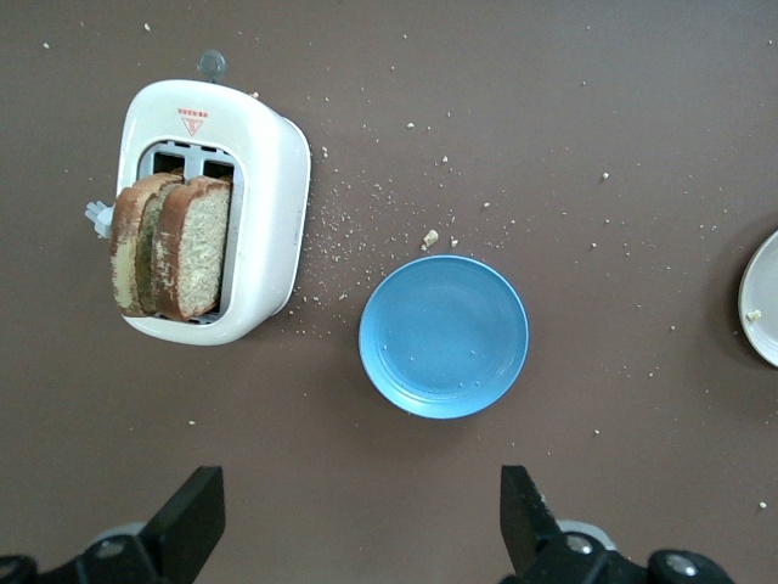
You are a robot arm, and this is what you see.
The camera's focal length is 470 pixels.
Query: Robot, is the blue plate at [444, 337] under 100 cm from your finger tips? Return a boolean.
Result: True
